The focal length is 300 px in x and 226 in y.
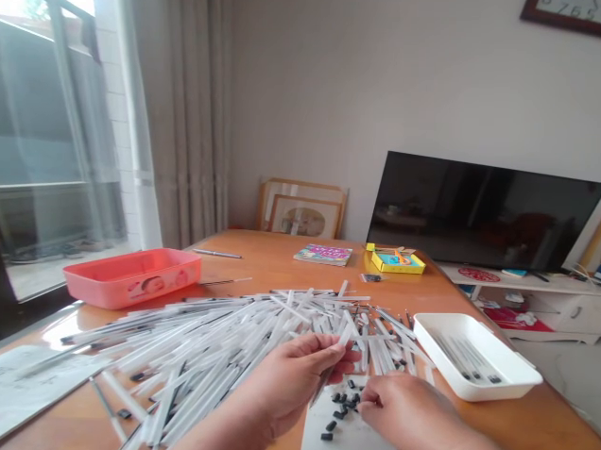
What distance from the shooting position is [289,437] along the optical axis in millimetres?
292

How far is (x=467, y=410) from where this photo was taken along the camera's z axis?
0.323 meters

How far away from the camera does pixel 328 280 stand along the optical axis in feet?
2.524

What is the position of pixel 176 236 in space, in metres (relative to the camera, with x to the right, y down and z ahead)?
(-0.475, 0.074, 1.320)

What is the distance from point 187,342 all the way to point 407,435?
0.338 meters

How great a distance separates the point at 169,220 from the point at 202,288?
65.8 cm

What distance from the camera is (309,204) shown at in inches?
74.56

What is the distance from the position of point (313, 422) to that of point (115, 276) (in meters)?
0.586

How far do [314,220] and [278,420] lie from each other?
1.689 m

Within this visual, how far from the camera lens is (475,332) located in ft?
1.524

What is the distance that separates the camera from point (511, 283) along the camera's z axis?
1.532 meters

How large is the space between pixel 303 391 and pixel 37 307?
3.726ft

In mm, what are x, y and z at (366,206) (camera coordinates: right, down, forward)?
(364, -132, 1635)

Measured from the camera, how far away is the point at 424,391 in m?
0.264

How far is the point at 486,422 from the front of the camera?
0.979 feet

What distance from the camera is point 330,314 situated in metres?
0.541

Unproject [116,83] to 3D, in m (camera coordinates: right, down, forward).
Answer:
(-0.715, -0.746, 1.547)

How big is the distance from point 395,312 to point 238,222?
1.448 m
